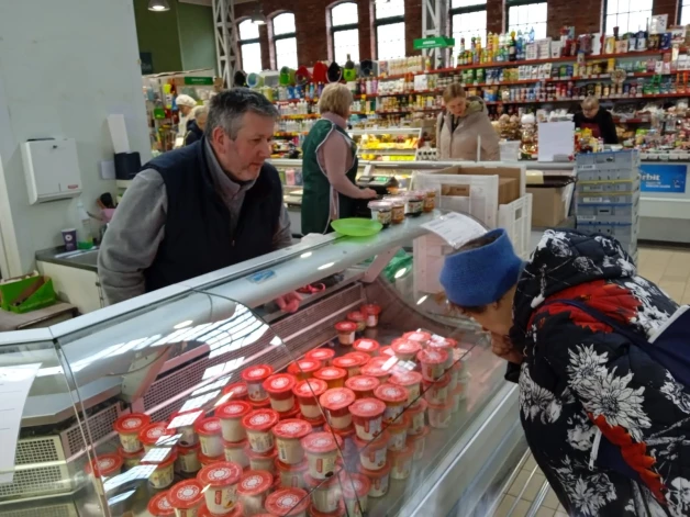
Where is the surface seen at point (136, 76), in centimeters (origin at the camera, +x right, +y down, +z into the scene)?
(-155, -135, 425)

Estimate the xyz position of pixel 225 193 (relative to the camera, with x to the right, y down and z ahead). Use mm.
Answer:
(-436, -237, 2096)

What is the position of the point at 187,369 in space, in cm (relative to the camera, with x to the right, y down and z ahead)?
(-41, 29, 149)

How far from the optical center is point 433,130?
791 cm

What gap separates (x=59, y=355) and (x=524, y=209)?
248cm

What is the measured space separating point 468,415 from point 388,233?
2.47 ft

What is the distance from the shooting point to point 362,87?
11.3m

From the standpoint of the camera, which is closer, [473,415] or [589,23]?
[473,415]

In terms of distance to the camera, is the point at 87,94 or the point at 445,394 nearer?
the point at 445,394

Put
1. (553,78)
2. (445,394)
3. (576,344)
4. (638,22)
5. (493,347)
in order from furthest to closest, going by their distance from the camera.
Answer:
1. (638,22)
2. (553,78)
3. (445,394)
4. (493,347)
5. (576,344)

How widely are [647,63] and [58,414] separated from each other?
9.87 meters

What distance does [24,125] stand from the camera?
359 centimetres

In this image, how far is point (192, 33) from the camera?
16.2m

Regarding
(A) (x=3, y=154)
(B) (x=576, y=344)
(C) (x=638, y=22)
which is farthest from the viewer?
(C) (x=638, y=22)

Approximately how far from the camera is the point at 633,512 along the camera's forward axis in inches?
52.4

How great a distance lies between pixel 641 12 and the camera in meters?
11.4

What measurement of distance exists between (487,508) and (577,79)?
9158 mm

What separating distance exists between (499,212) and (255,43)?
1534cm

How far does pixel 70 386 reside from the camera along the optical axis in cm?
117

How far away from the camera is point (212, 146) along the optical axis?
2.03 m

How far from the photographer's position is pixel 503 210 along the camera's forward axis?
279 cm

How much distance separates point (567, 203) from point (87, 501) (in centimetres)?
375

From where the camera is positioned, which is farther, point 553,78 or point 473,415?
point 553,78
